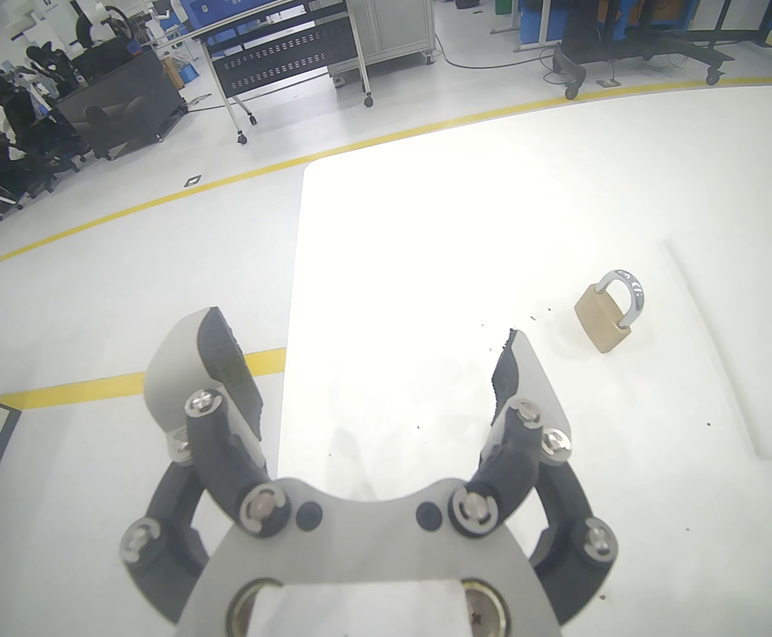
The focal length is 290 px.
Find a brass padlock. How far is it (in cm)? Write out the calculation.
Position in the image: (608, 318)
Edges: (591, 284), (630, 329)
Size in the image = √((630 − 591)² + (329 − 284)²) = 60 px
Physical size ≈ 4.5 cm
Depth = focal length × physical size / size in the image = 290 × 4.5 / 60 = 21.8 cm
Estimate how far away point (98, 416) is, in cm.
114.3
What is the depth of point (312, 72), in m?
3.053
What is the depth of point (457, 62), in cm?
239.8
